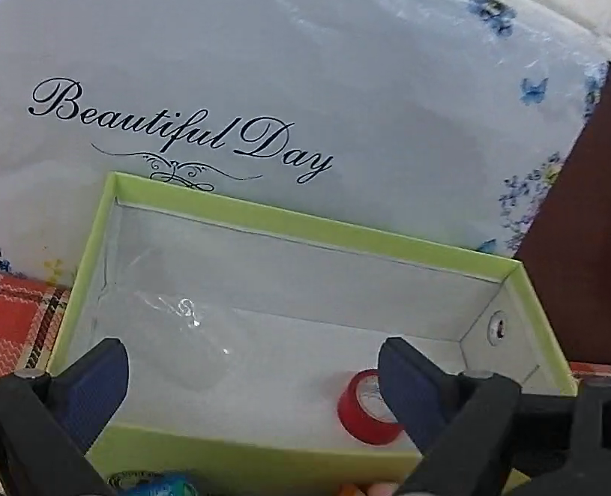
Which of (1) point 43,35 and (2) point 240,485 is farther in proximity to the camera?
(1) point 43,35

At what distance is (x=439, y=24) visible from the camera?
27.1cm

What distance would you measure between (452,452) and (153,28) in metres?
0.246

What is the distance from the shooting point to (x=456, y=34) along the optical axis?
275 millimetres

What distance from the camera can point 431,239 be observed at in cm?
35.7

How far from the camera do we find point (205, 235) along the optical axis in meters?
0.329

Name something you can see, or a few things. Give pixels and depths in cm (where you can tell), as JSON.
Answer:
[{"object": "clear crumpled film", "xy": [186, 327]}, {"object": "flowered panel", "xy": [186, 43], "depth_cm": 26.2}]

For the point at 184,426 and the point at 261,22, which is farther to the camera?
the point at 184,426

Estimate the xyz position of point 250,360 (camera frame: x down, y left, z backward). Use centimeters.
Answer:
(7.2, 3.4, -34.7)

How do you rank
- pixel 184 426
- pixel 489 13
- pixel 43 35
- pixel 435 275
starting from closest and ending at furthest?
pixel 43 35 → pixel 489 13 → pixel 184 426 → pixel 435 275

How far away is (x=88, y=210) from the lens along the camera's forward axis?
1.047 ft

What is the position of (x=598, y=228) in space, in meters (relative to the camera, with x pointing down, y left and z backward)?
(-0.012, -0.219, -0.374)

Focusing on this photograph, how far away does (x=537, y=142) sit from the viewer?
32.3cm

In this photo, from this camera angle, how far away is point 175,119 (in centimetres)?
28.8

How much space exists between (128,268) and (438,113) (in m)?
0.209

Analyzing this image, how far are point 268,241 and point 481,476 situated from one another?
272mm

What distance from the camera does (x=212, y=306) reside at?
1.193 ft

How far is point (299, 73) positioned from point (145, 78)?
0.263 feet
